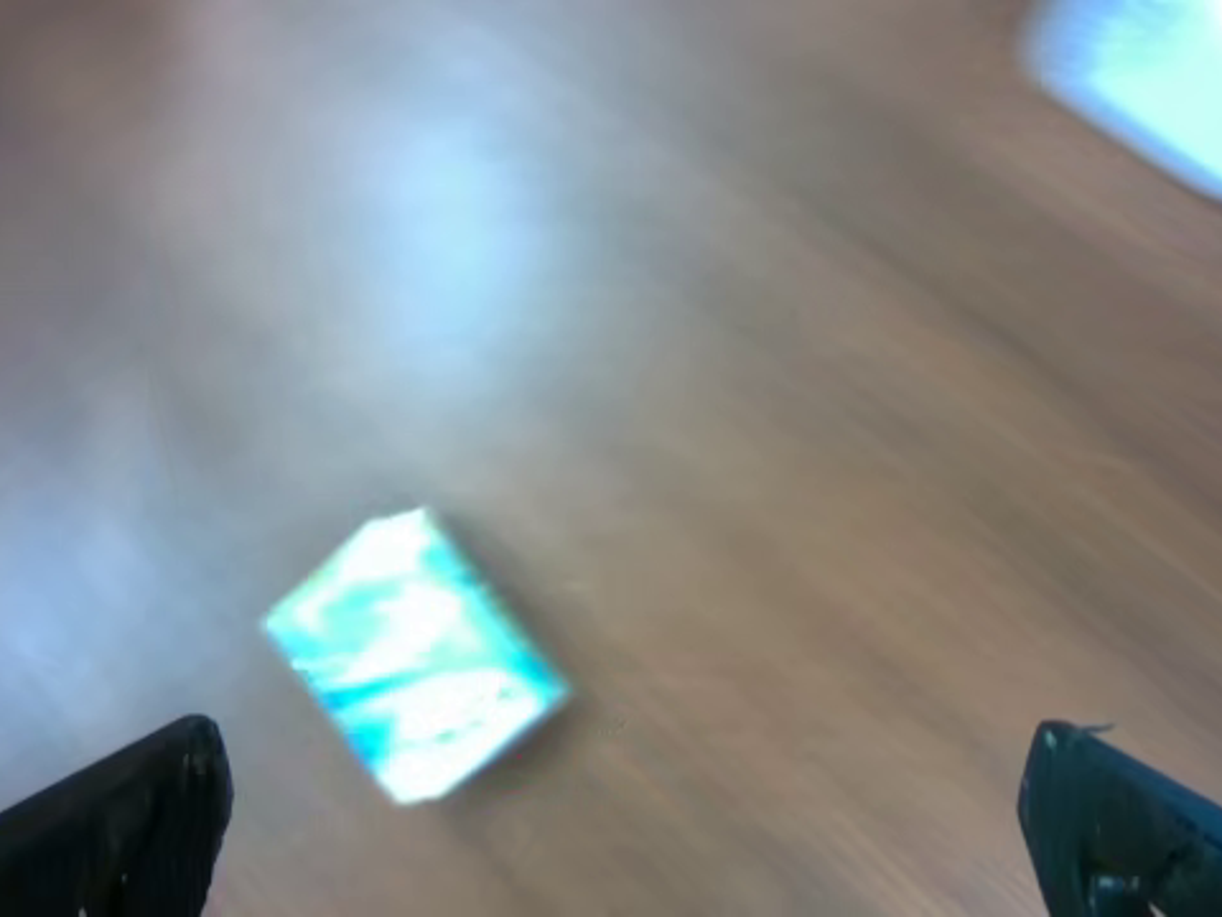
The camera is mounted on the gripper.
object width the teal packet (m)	0.06
